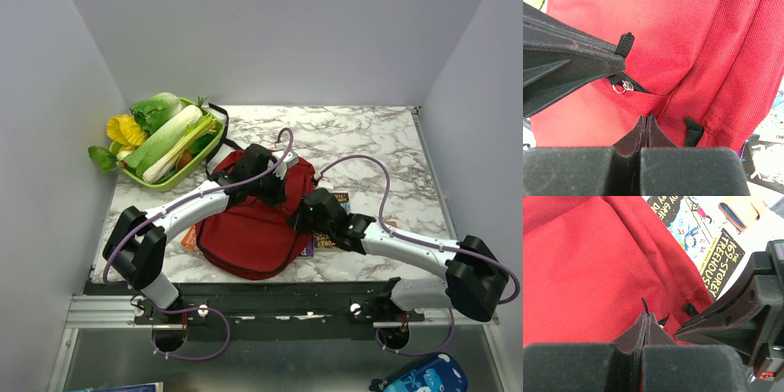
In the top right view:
Q1. Is the red cloth at (694, 49) still farther away than 5.8 cm along the line the tool tip is pointing?
A1. Nope.

Q2. What's the lateral misalignment of the red cloth at (694, 49) relative to the jaws (centimeters)? Positive means right.
A2. 3.7

